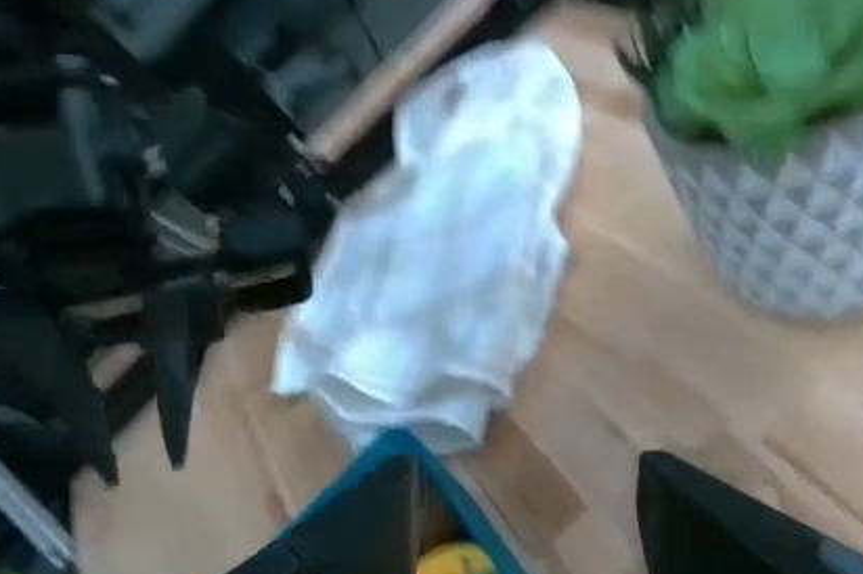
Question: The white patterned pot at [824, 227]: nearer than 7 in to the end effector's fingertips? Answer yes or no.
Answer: No

